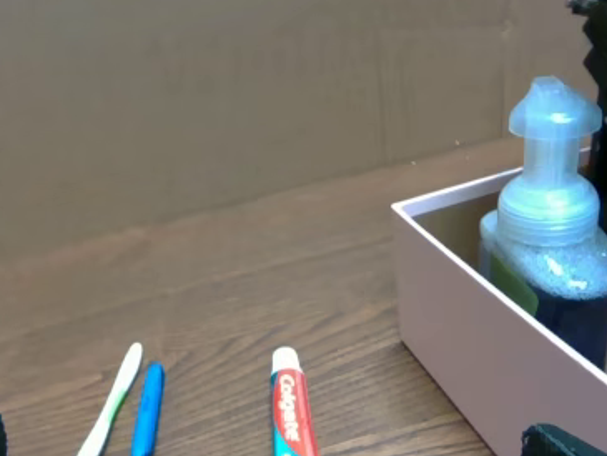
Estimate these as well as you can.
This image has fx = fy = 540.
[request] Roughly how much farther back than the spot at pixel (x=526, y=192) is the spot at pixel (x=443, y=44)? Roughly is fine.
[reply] 13 inches.
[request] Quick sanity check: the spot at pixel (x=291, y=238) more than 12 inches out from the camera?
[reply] Yes.
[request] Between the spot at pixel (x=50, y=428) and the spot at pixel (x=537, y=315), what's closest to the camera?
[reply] The spot at pixel (x=537, y=315).
